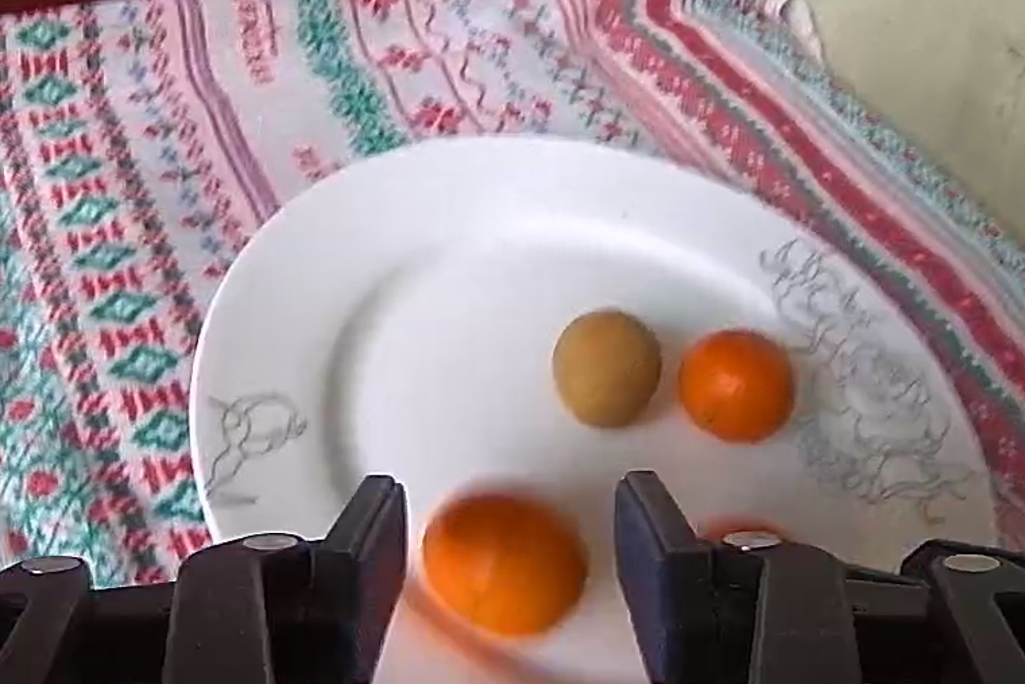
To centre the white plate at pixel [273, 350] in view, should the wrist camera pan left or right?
left
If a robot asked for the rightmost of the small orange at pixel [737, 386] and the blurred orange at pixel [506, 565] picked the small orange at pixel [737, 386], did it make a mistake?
no
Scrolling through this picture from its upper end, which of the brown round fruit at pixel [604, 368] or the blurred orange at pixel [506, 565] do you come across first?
the brown round fruit
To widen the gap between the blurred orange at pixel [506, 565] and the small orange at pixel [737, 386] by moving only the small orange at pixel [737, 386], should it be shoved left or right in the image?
right
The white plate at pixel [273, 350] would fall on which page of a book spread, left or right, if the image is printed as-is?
left
